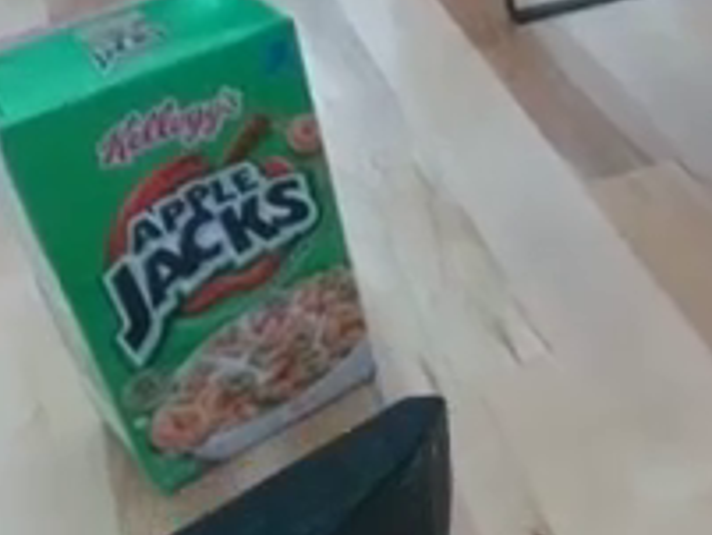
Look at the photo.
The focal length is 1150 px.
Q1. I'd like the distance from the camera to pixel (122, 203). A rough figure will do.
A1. 0.29 metres

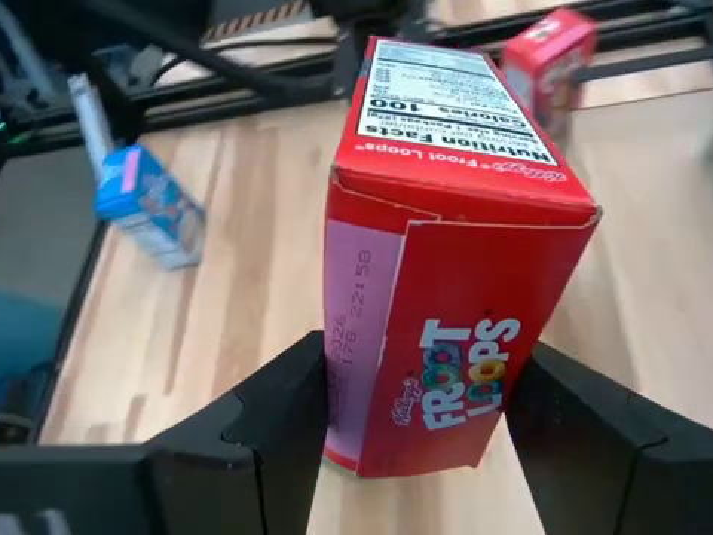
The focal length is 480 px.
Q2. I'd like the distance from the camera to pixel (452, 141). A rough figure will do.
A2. 0.08 metres

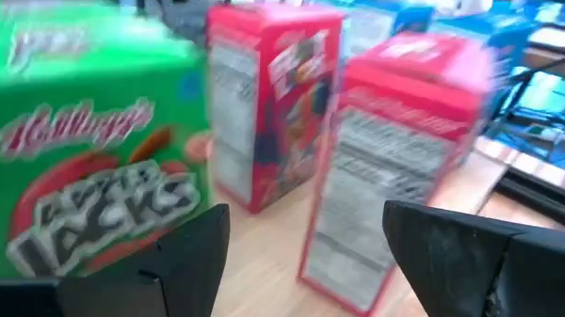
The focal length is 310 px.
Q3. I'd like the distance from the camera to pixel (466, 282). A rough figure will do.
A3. 0.07 metres

